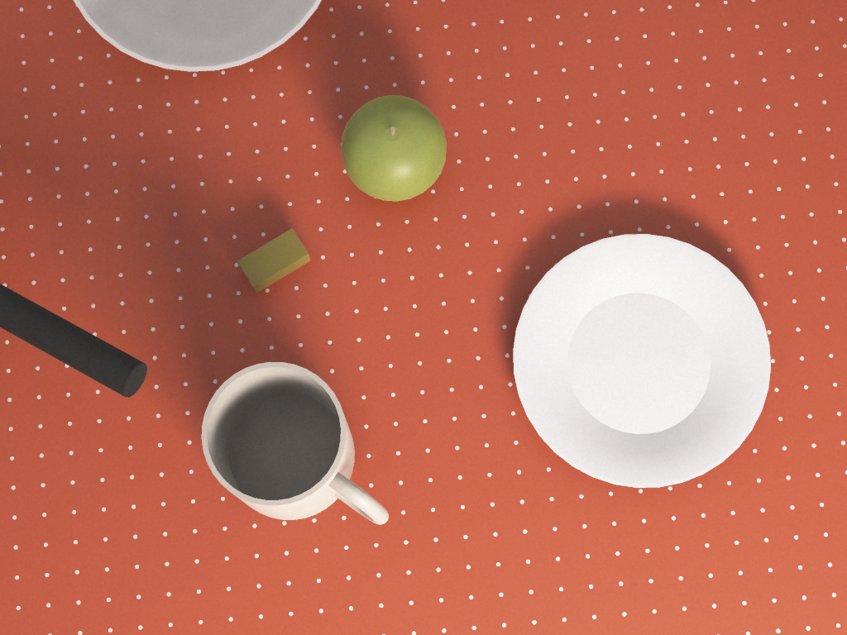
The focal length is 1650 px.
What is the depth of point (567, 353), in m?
1.049
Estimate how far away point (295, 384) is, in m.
0.995
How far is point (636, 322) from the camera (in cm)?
105.3
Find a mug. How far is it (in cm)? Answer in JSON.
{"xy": [283, 444], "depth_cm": 103.8}
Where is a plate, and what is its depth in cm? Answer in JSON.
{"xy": [642, 360], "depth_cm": 104.8}
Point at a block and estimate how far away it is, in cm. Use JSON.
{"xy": [274, 260], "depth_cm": 104.4}
